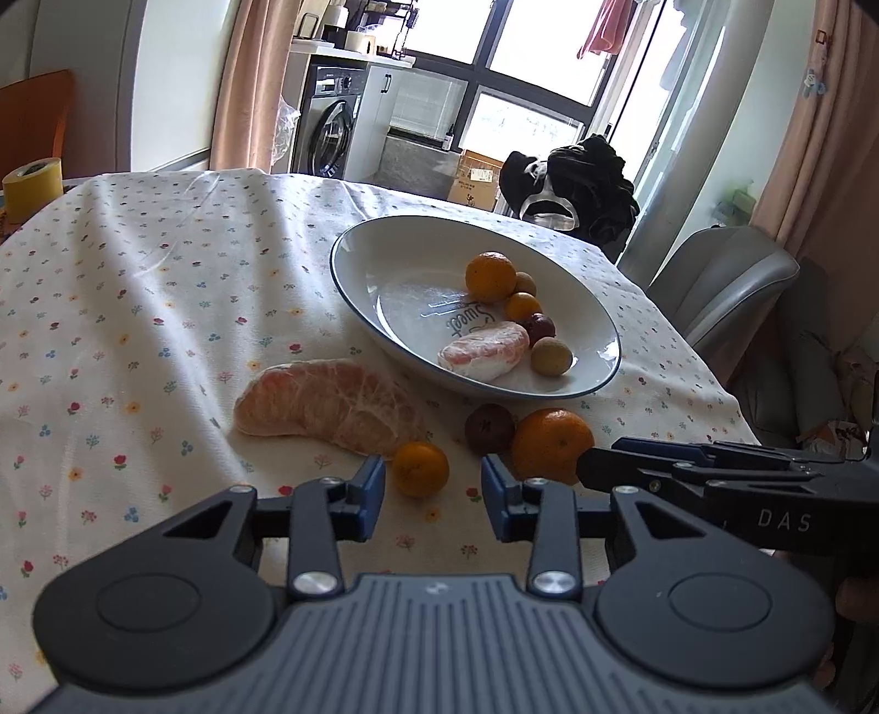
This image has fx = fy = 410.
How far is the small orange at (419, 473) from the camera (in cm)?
18.7
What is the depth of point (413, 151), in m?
2.520
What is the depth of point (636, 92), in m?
1.582
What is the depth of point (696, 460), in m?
0.172
